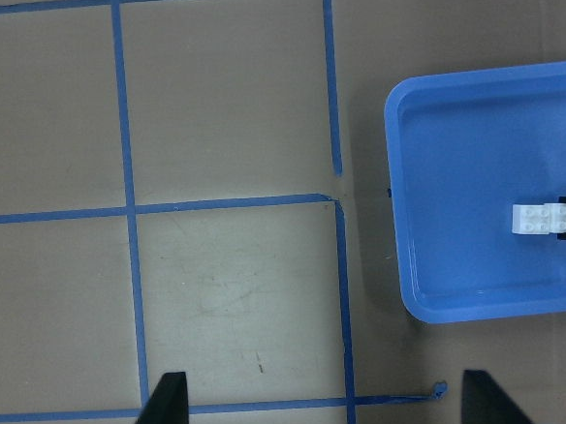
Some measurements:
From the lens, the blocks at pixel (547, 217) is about 48 cm away.
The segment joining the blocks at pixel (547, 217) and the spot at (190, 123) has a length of 41 cm.
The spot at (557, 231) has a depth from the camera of 48 cm.
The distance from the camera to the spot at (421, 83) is 47 cm.
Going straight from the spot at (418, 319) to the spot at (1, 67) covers 57 cm.
